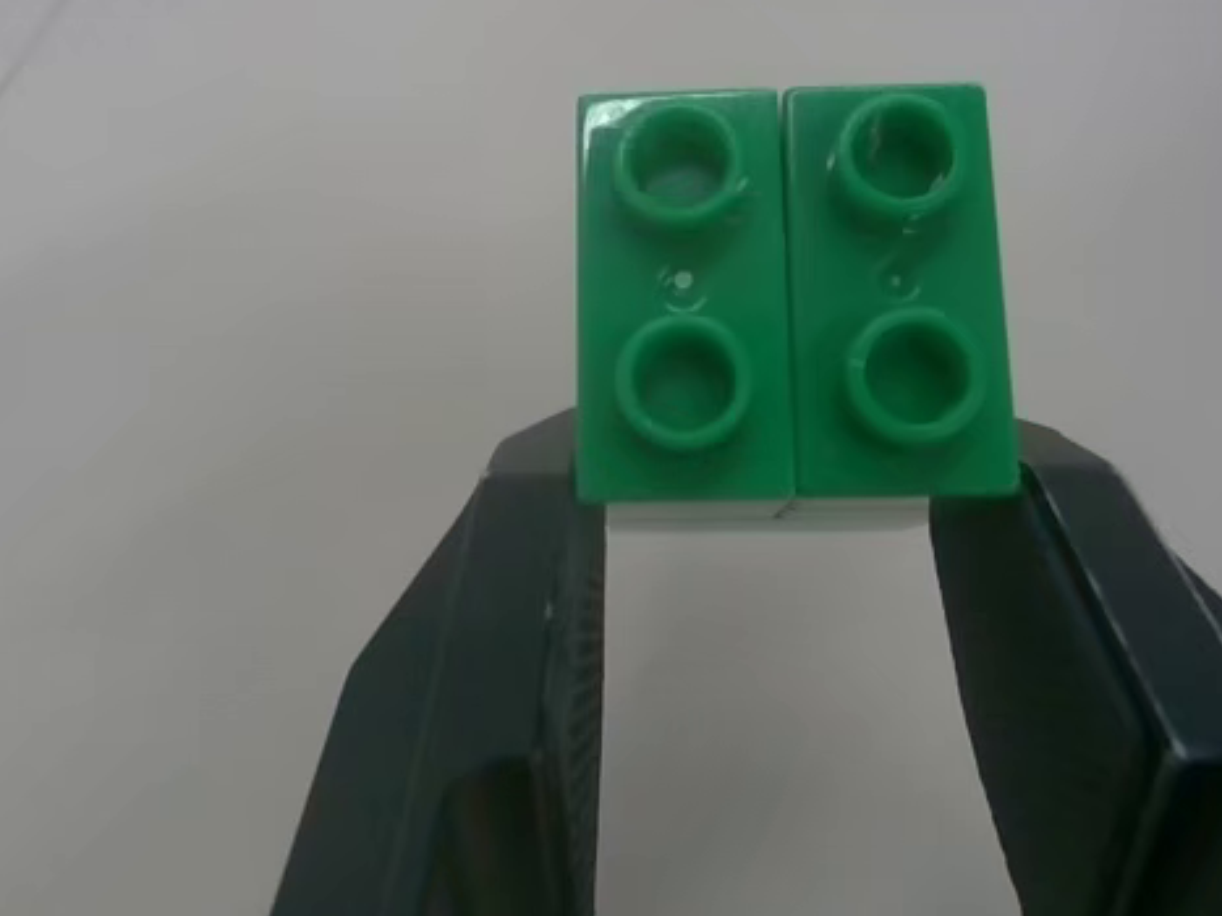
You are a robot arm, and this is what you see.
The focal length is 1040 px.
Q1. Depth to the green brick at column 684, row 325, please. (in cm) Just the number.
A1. 7.4

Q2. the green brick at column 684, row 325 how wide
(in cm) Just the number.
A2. 1.6

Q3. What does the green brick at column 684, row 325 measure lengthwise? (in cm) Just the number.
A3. 3.1

